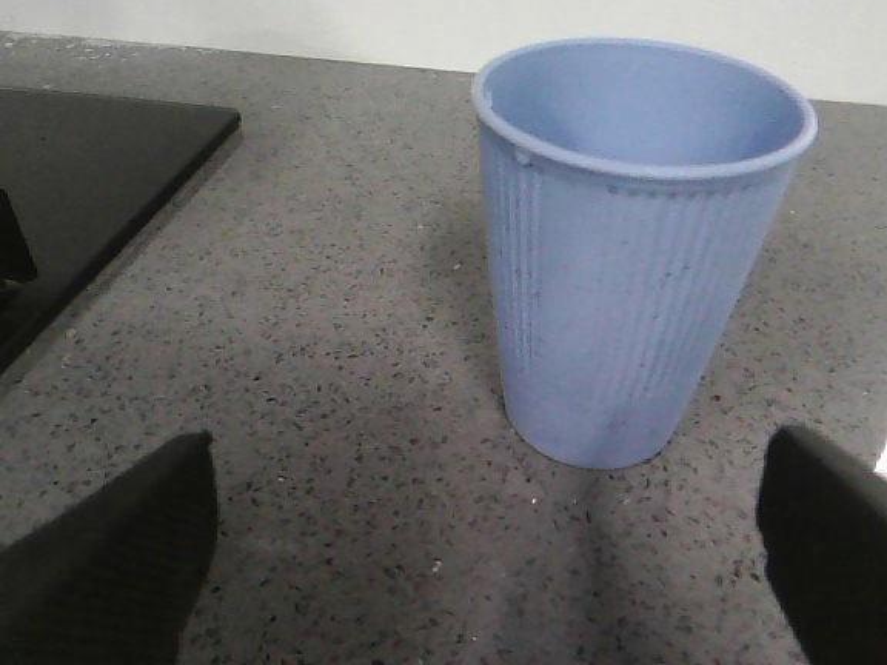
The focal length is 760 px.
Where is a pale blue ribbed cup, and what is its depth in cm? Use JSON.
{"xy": [669, 199], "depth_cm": 15.2}
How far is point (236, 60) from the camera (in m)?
0.471
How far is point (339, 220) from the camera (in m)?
0.332
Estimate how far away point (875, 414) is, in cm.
25.1
